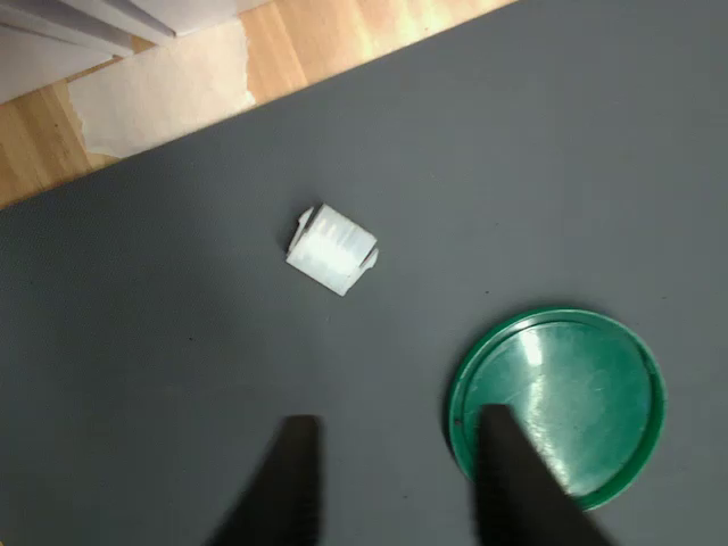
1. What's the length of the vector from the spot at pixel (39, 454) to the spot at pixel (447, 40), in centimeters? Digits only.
21.3
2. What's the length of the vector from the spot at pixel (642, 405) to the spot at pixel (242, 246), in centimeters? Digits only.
17.0
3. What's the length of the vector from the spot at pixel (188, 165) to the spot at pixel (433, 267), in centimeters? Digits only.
9.7
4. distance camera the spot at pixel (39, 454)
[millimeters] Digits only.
260
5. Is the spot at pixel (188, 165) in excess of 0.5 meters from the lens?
No.
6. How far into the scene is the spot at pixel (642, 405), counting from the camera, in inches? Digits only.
11.0
